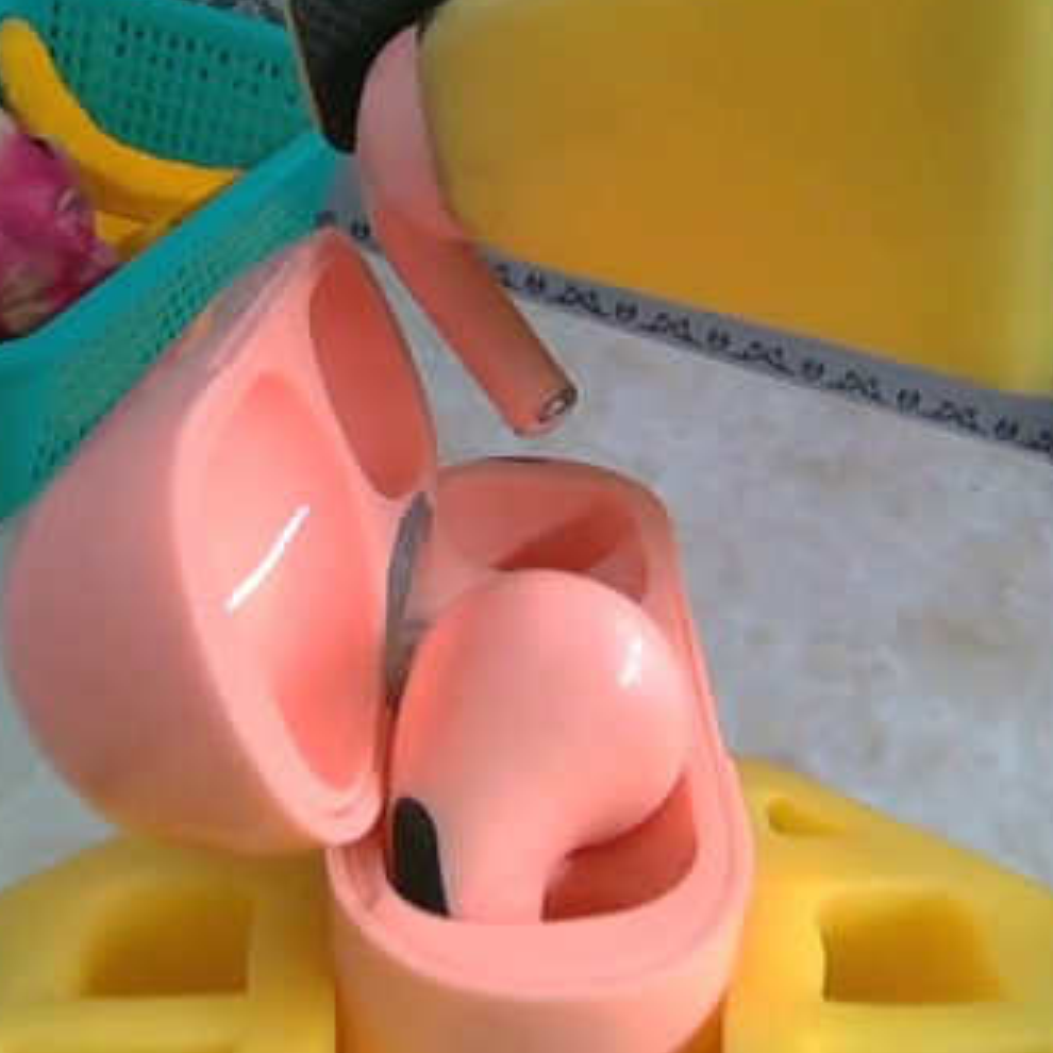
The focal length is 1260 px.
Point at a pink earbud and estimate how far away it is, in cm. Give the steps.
Pixel: (544, 716)
Endpoints: (390, 746), (687, 746)
Size in the image = 687 - 390 = 297 px
Physical size ≈ 1.5 cm
Distance = focal length * physical size / size in the image = 1260 * 1.5 / 297 = 6.4 cm
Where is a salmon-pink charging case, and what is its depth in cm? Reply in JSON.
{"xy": [196, 604], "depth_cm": 5.0}
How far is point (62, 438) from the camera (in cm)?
49.3
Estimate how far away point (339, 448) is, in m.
0.08
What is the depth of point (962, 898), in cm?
6.7
